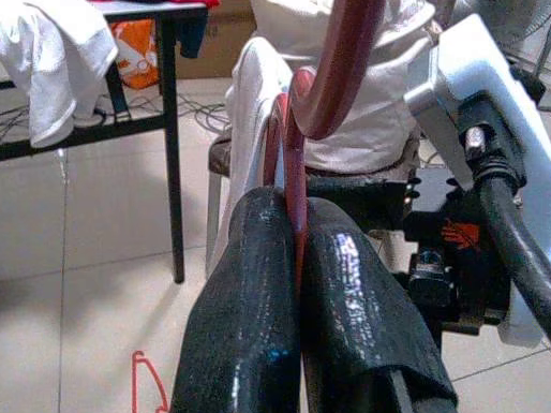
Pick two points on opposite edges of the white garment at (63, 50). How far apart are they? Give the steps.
Physical span ≈ 15.6 cm
Edges: (8, 73), (109, 31)
Span in pixels = √((109 - 8)² + (73 - 31)²) = 109 px
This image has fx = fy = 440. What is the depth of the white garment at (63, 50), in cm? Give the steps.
Depth = focal length × physical span / span in pixels = 440 × 15.6 / 109 = 63.0 cm
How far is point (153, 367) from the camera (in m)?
0.910
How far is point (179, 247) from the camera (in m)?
1.022
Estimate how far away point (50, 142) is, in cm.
68.9
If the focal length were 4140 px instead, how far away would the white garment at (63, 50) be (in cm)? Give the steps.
Depth = focal length × physical span / span in pixels = 4140 × 15.6 / 109 = 592.5 cm
